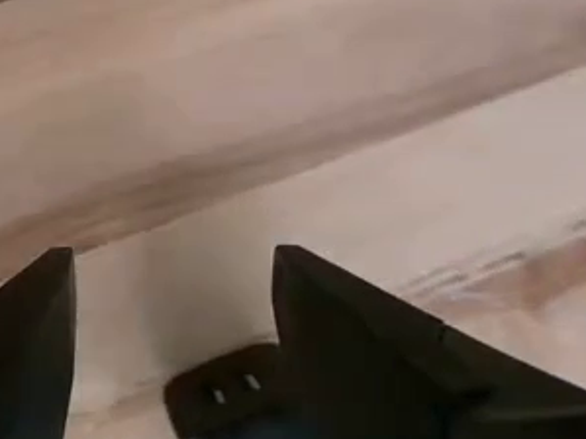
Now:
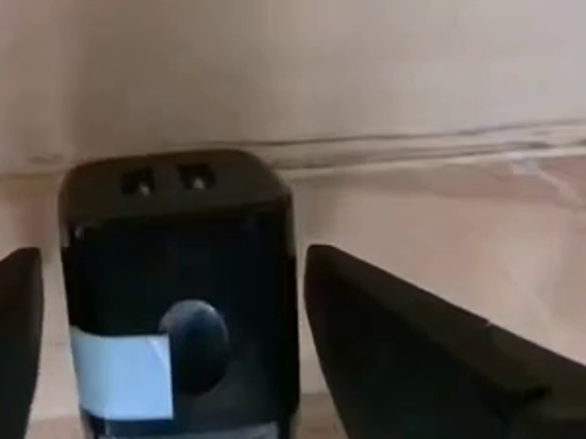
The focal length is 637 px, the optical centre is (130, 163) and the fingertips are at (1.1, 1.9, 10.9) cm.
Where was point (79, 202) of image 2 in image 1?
[188, 418]
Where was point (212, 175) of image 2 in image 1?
[260, 372]
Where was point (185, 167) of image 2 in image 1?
[237, 374]
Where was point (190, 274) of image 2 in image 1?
out of view
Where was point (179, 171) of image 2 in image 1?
[235, 376]
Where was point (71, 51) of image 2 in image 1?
[145, 308]
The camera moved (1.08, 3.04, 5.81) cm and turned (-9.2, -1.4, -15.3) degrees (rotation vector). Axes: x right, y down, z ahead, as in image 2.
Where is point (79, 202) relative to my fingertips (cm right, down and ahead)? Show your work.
Match in image 1: (188, 418)
Lens distortion: small
Without the rotation = (188, 418) rotated by (9.2, 1.4, 15.3) degrees = (147, 315)
Shift in y = 315 - 202 = 113 px
Pixels from centre = 315 - 163 = 152 px
Depth = (focal length * move down - pixels from centre * move ahead) / shift = (637 * 3.04 - 152 * 5.81) / 113 = (1936.48 - 883.12) / 113 = 1053.36 / 113 = 9.3 cm
Right of the camera = (x - centre x) * depth / focal length = (79 - 130) * 9.3 / 637 = -0.7 cm
Down from the camera = (y - centre y) * depth / focal length = (202 - 163) * 9.3 / 637 = 0.6 cm
From the fingertips = (right, down, depth) - fingertips = (-0.7, 0.6, 9.3) - (1.1, 1.9, 10.9) = (-1.8, -1.3, -1.6) cm
Between the fingers? maybe
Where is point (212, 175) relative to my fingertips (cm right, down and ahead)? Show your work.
Match in image 1: (260, 372)
Lens distortion: small
Without the rotation = (260, 372) rotated by (9.2, 1.4, 15.3) degrees = (226, 293)
Shift in y = 293 - 175 = 118 px
Pixels from centre = 293 - 163 = 130 px
Depth = (focal length * move down - pixels from centre * move ahead) / shift = (637 * 3.04 - 130 * 5.81) / 118 = (1936.48 - 755.3) / 118 = 1181.18 / 118 = 10.0 cm
Right of the camera = (x - centre x) * depth / focal length = (212 - 130) * 10.0 / 637 = 1.3 cm
Down from the camera = (y - centre y) * depth / focal length = (175 - 163) * 10.0 / 637 = 0.2 cm
From the fingertips = (right, down, depth) - fingertips = (1.3, 0.2, 10.0) - (1.1, 1.9, 10.9) = (0.2, -1.7, -0.9) cm
Between the fingers? no
